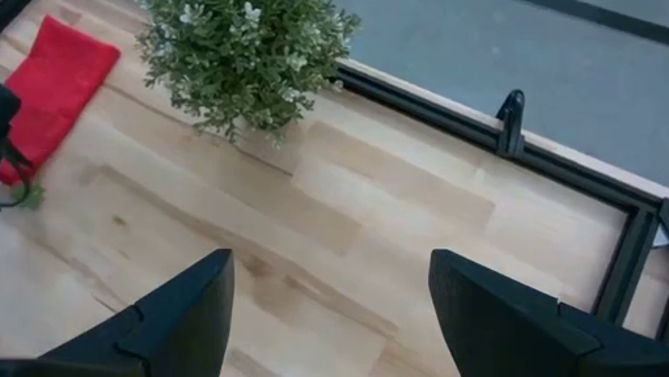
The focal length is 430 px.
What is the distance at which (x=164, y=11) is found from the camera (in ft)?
1.074

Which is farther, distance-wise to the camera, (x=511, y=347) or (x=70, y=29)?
(x=70, y=29)

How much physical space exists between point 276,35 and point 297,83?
43mm

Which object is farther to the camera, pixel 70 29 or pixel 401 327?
pixel 70 29

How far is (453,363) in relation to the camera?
410 mm

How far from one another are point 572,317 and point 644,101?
5.911ft

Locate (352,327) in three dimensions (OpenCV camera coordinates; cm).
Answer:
(1.7, 14.0, 42.6)

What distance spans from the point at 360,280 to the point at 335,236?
5.5 cm

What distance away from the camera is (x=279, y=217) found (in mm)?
474

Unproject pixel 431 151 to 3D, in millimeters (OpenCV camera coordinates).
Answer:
(108, -42, 495)

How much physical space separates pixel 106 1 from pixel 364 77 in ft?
1.371

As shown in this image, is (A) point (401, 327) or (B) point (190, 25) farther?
(A) point (401, 327)

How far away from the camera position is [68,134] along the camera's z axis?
533mm

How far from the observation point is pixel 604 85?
1.562m

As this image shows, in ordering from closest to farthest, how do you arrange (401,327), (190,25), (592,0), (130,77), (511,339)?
(511,339) < (190,25) < (401,327) < (130,77) < (592,0)

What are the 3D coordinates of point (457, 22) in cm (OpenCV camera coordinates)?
(46.8, -63.6, 168.5)

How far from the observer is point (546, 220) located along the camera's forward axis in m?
0.458

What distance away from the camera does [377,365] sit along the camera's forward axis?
0.412 meters

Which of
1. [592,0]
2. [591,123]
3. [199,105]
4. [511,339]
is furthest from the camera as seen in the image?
[592,0]

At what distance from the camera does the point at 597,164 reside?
0.469m

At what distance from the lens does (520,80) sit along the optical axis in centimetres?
157.6

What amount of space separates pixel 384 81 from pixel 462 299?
45.7 centimetres

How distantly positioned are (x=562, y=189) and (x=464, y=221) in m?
0.110
